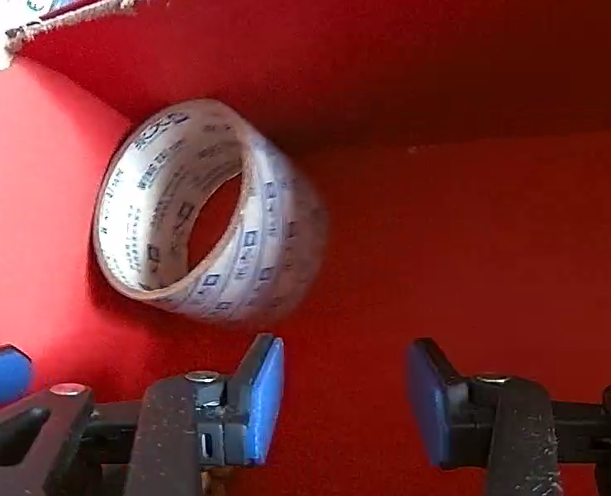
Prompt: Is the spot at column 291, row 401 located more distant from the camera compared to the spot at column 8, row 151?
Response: Yes

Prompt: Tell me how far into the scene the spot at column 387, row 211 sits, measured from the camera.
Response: It's about 25.7 cm away.

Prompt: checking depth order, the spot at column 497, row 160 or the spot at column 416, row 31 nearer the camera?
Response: The spot at column 416, row 31 is closer to the camera.

